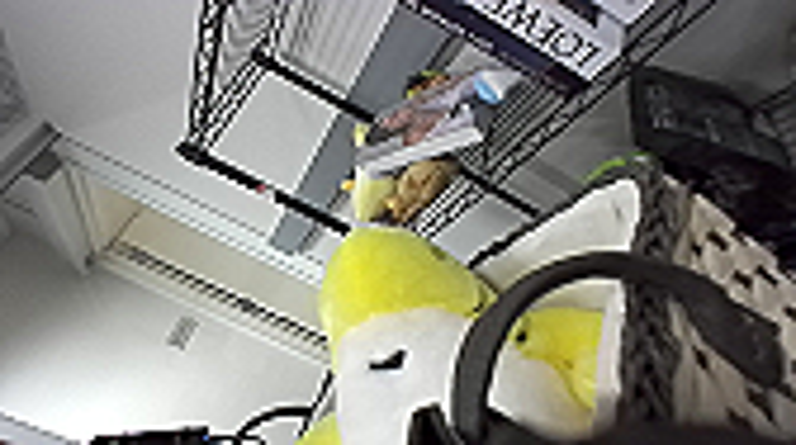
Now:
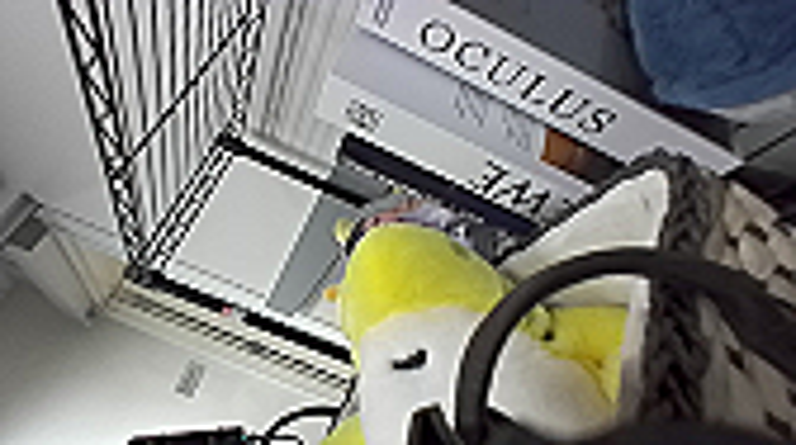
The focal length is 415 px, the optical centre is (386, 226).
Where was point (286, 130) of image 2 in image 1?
[313, 52]
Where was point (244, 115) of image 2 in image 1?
[277, 33]
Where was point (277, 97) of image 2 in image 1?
[306, 20]
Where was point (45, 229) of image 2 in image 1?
[58, 163]
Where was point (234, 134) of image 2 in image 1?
[267, 52]
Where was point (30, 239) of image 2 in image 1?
[45, 170]
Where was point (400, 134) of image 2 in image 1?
out of view
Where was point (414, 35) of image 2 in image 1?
out of view
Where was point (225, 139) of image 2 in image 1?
[258, 55]
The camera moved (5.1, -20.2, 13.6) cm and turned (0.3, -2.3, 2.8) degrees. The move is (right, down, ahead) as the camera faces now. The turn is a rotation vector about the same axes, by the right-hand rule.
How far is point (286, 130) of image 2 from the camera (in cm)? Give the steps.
In image 1: (313, 52)
Lens distortion: small
Corrected for the turn = (313, 52) rotated by (-0.3, 2.3, -2.8) degrees = (322, 59)
Parallax in y = 59 - 130 = -71 px
Pixels from centre = 59 - 226 = -167 px
Depth = (focal length * move down - pixels from centre * move ahead) / parallax = (415 * (-20.2) - (-167) * 13.6) / (-71) = (-8383 - (-2271.2)) / (-71) = -6111.8 / (-71) = 86.1 cm
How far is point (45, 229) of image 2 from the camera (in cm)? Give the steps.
In image 1: (58, 163)
Lens distortion: small
Corrected for the turn = (58, 163) rotated by (-0.3, 2.3, -2.8) degrees = (82, 182)
Parallax in y = 182 - 229 = -47 px
Pixels from centre = 182 - 226 = -44 px
Depth = (focal length * move down - pixels from centre * move ahead) / parallax = (415 * (-20.2) - (-44) * 13.6) / (-47) = (-8383 - (-598.4)) / (-47) = -7784.6 / (-47) = 165.6 cm
